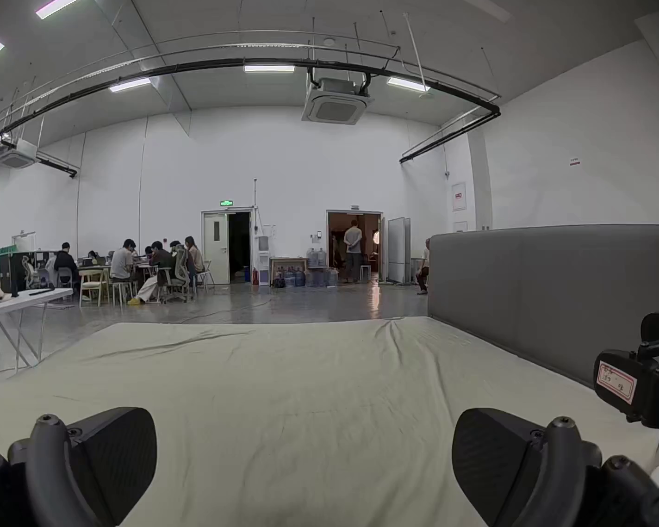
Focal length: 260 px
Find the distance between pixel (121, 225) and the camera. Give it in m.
5.95

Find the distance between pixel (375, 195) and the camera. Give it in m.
7.62

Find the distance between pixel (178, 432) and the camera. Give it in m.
0.44

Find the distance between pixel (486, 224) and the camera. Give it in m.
6.99

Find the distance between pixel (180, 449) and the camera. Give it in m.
0.39

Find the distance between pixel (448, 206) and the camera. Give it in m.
8.14

